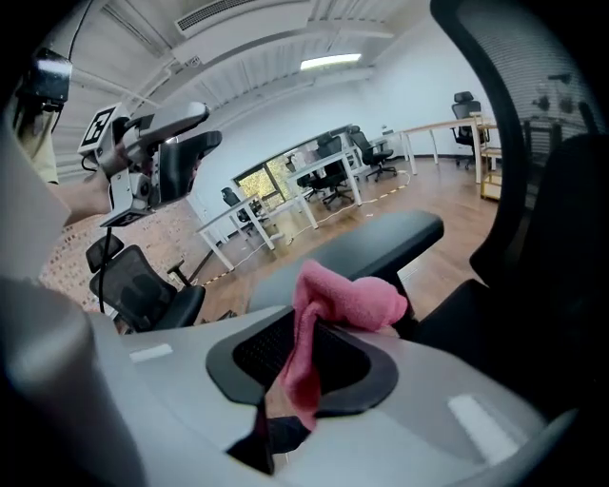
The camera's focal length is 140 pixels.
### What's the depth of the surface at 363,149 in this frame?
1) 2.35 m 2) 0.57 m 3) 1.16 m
1

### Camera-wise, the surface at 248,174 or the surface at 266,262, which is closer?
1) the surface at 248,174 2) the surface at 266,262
2

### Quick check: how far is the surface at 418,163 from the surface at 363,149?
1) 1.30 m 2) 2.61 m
1

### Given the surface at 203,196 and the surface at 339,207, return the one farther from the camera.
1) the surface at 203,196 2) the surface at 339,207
1

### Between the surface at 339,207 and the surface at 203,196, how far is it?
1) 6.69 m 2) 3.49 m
2

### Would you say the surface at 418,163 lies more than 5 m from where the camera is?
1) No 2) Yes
1

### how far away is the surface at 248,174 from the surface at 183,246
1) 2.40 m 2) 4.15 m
1

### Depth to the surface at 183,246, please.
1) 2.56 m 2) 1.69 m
1

